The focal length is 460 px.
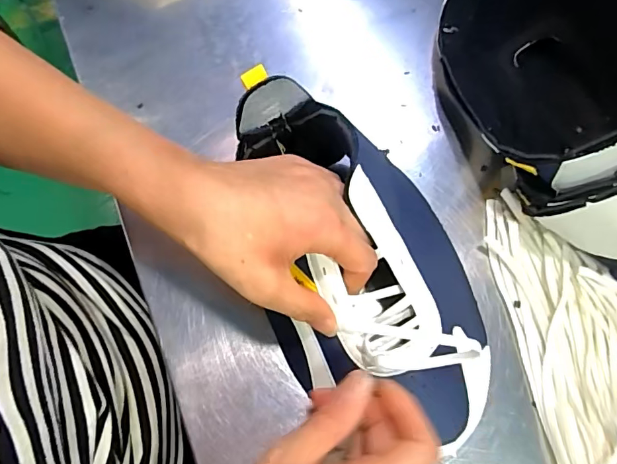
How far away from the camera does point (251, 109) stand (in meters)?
0.296

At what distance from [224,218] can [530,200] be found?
0.222m

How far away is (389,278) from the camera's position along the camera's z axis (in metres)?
0.284

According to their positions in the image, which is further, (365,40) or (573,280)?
(365,40)

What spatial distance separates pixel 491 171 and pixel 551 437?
20.3 centimetres

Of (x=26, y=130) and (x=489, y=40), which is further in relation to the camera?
(x=489, y=40)

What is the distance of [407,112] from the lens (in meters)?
0.389

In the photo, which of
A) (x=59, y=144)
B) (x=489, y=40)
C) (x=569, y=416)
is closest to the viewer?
(x=59, y=144)

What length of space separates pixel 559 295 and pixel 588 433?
0.294ft

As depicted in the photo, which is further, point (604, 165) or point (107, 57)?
point (107, 57)

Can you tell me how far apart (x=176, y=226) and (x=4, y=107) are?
11.0 centimetres

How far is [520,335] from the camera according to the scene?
1.068 feet

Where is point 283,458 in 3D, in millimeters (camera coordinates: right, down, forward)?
(-12, 104, 209)

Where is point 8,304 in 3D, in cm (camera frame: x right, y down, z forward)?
(-12.8, 3.1, 19.5)

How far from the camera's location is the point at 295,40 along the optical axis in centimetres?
41.7

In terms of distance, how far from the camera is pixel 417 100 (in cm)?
39.5

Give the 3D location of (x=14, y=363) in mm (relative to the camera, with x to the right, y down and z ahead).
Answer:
(-122, 54, 189)

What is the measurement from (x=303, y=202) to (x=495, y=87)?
227mm

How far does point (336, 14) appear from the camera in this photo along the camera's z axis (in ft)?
1.399

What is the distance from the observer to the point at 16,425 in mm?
179

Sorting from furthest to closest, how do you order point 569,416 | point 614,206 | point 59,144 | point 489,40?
point 489,40 > point 569,416 > point 614,206 > point 59,144

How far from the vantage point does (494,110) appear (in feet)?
1.187

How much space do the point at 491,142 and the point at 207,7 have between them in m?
0.282
